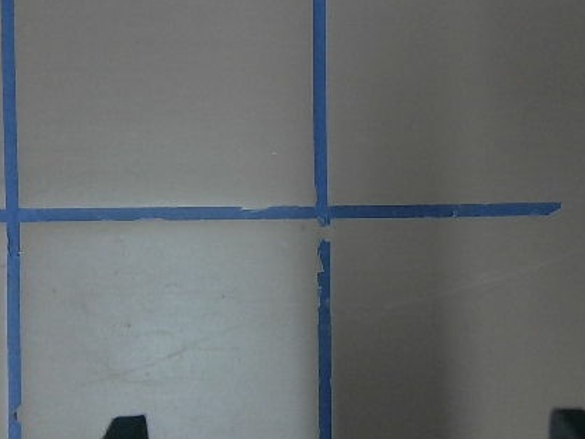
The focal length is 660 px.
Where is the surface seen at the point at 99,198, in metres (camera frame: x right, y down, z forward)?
(-0.149, -0.016, 0.508)

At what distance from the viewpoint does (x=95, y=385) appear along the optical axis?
517 mm

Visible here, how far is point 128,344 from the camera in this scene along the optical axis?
20.28 inches

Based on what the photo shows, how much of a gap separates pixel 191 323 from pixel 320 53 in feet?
0.763

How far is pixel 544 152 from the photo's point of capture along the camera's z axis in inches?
20.11

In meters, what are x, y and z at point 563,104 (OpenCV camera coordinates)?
(0.211, -0.090, 0.509)

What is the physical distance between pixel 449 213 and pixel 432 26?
146mm

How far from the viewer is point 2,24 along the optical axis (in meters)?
0.500

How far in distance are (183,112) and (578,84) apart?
308mm

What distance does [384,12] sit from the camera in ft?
1.649

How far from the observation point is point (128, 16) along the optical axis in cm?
50.0

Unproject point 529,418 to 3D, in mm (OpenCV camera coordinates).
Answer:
(186, 156, 523)

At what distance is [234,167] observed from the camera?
50.8 centimetres

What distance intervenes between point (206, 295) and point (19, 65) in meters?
0.228

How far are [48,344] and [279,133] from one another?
0.242 m

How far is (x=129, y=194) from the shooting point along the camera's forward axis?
0.508 meters

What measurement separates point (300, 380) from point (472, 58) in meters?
0.284

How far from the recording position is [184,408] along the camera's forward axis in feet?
1.701
